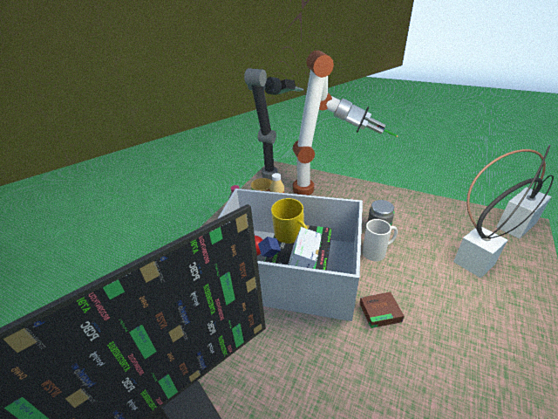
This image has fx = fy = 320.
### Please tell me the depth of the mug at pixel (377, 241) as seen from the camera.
approx. 93.8 centimetres

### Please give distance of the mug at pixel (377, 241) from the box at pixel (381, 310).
approx. 20.5 centimetres

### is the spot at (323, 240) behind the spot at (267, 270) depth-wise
yes

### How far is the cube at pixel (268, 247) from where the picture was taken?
approx. 84.7 centimetres

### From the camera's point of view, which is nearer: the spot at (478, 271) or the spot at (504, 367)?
the spot at (504, 367)

